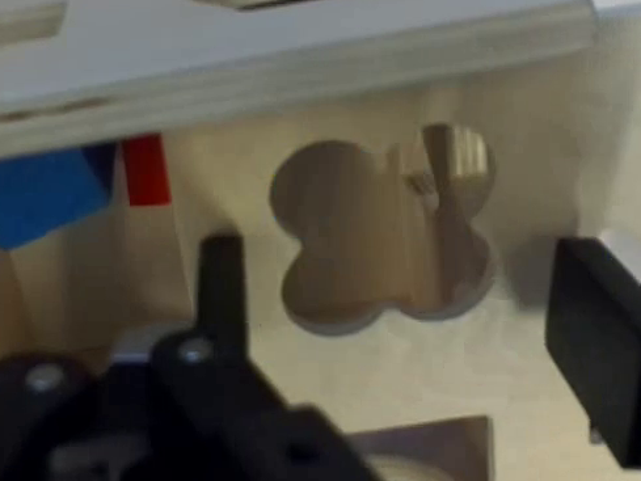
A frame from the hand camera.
Camera distance of the surface at (337, 72)?
approx. 142 mm

depth check: the surface at (289, 153) vs the surface at (91, 296), which is farther
the surface at (91, 296)

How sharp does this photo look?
It is rather soft and blurry, with little fine detail.

Please tell me whether the surface at (43, 392) or the surface at (586, 328) is farther from the camera.
the surface at (586, 328)

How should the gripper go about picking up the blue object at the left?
Move over to it with the fingers open, avoid bumping the wood around it, and close gently on its sides.

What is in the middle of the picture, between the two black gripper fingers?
A clover-shaped cutout in wood

Range to the blue block at (37, 195)?
approx. 212 mm

